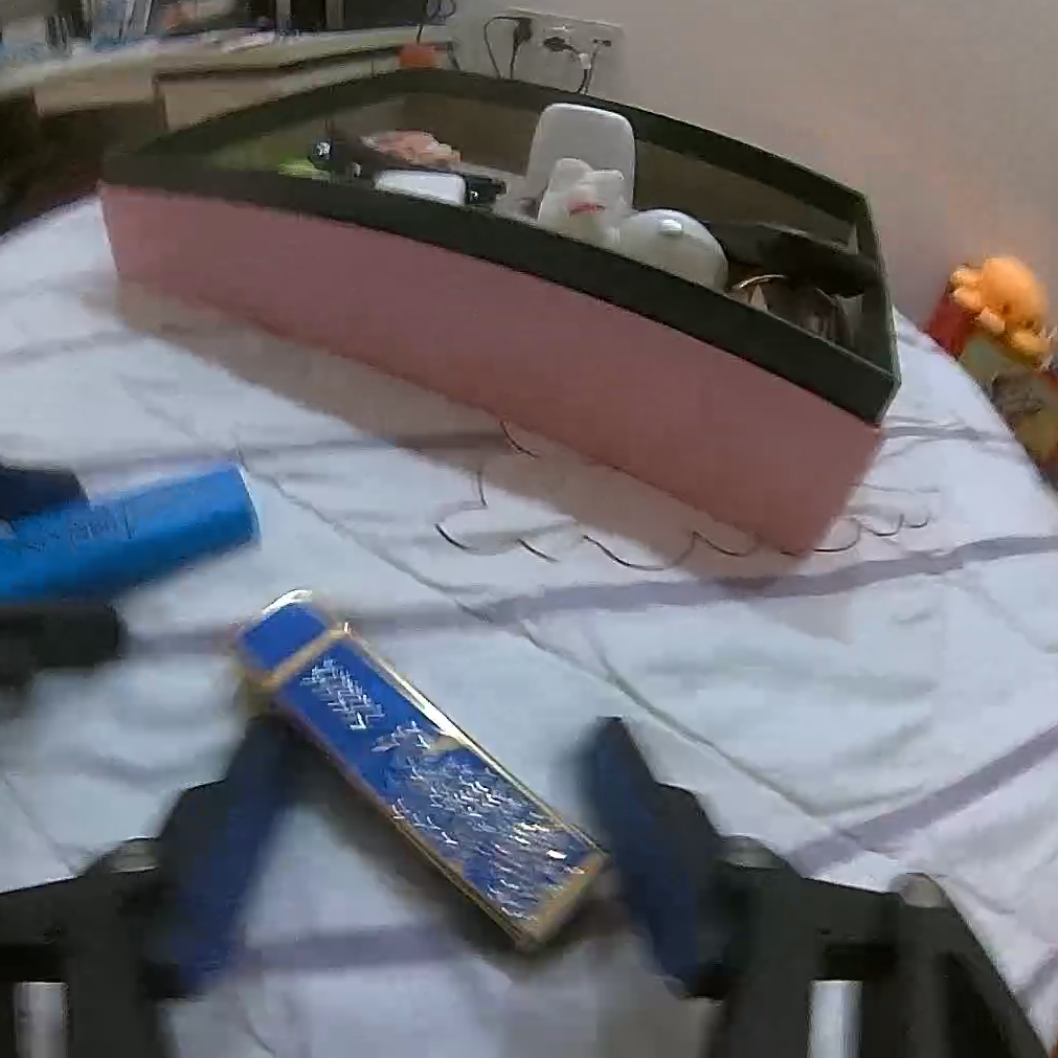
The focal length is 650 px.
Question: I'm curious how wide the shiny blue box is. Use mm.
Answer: 19 mm

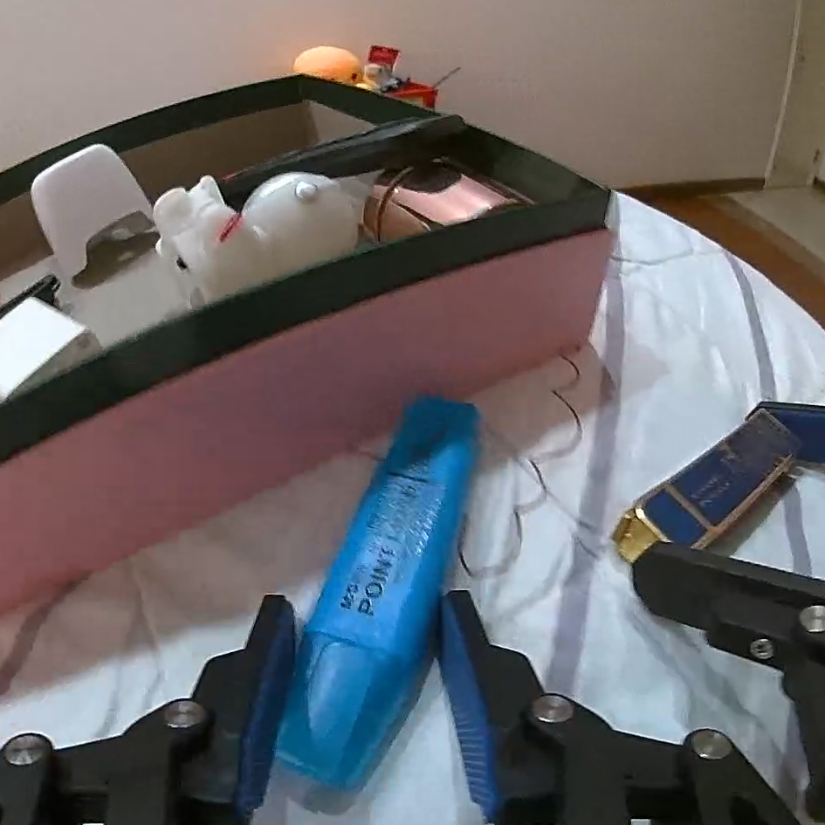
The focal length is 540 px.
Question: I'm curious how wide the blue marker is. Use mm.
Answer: 24 mm

